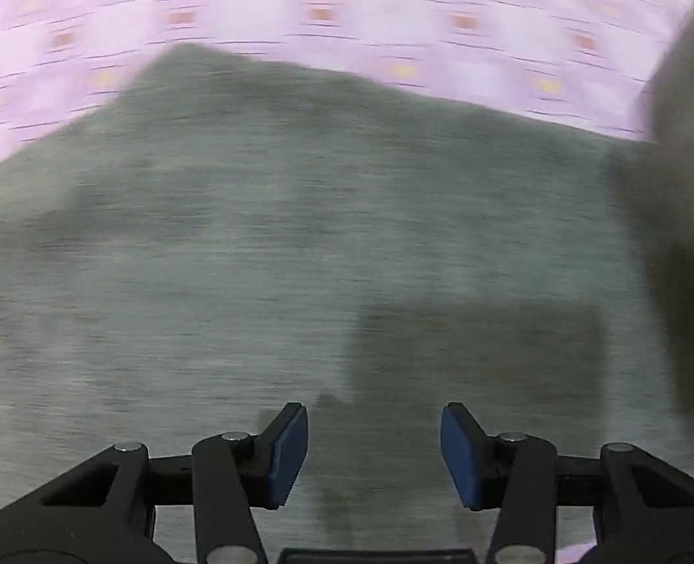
What distance is the spot at pixel (142, 265) from the camera at?
about 18.4 cm
Camera distance of the spot at pixel (484, 143)?
about 19.4 cm
Next, the distance between the spot at pixel (568, 100) and the spot at pixel (142, 265).
about 20.8 cm
closer to camera: the spot at pixel (226, 530) or the spot at pixel (57, 51)?
the spot at pixel (226, 530)
